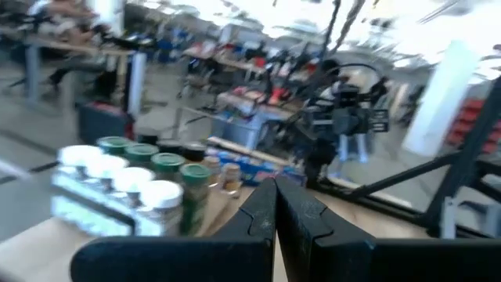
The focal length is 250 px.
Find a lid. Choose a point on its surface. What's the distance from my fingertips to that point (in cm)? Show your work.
Where the fingertips would meet: at (275, 187), depth: about 11.0 cm
Lid: at (162, 192), depth: about 27.5 cm
Ahead = object depth - fingertip depth = 27.5 - 11.0 = 16.5 cm
Right of the fingertips: about -10.8 cm
Down from the fingertips: about 3.5 cm
Straight-line distance = sqrt(ahead^2 + right^2 + down^2) = sqrt(16.5^2 + (-10.8)^2 + 3.5^2) = 20.0 cm
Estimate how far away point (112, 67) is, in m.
3.339
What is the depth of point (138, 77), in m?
2.440
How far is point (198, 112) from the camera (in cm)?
358.0
